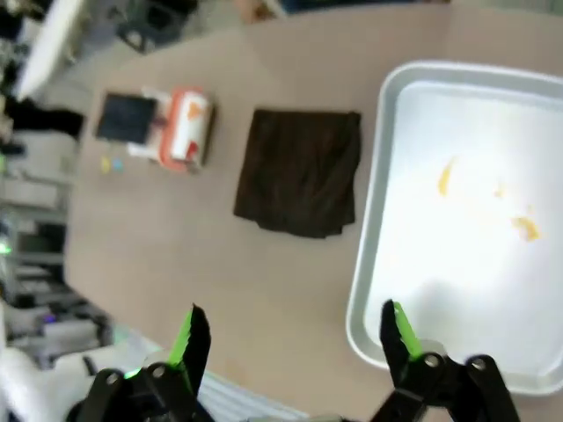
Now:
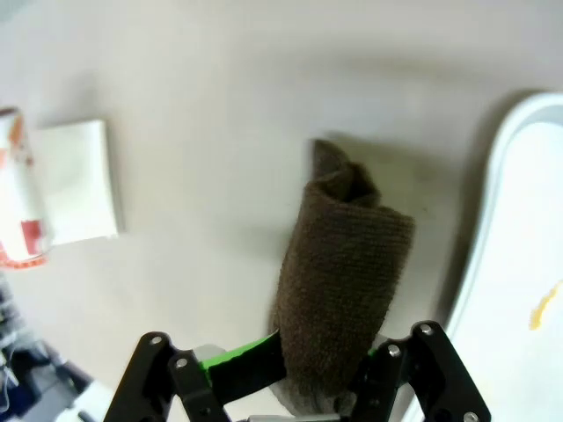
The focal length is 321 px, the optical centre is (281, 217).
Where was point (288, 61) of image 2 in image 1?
[303, 73]
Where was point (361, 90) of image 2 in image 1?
[332, 81]
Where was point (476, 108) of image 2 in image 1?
[382, 82]
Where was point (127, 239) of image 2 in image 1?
[203, 168]
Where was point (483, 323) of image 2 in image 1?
[403, 190]
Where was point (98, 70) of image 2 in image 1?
[210, 78]
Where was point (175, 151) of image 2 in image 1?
[245, 114]
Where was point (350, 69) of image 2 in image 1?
[328, 73]
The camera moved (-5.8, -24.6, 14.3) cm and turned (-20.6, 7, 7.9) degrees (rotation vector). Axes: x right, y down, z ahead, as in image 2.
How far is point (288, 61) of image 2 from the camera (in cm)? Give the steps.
Same point in image 1: (303, 73)
Lens distortion: too large to triangulate
Depth by eye ≈ 18.3 cm
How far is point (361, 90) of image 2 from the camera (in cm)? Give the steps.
Same point in image 1: (332, 81)
Lens distortion: too large to triangulate
Depth by eye ≈ 17.5 cm
